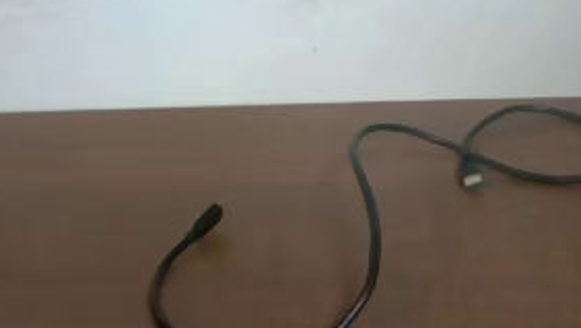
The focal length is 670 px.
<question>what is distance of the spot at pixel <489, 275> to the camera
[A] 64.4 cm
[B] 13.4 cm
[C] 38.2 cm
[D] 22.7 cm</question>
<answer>C</answer>
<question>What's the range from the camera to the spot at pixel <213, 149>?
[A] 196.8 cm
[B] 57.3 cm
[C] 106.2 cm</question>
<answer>B</answer>
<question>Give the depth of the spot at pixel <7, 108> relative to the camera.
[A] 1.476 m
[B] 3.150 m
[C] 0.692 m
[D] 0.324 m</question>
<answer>C</answer>
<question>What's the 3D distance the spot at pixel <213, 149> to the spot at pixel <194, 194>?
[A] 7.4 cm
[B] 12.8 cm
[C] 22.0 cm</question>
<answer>A</answer>
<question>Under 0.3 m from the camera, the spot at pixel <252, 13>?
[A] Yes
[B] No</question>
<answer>B</answer>
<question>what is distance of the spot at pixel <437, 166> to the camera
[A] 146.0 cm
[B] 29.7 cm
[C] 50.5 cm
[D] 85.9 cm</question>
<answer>C</answer>
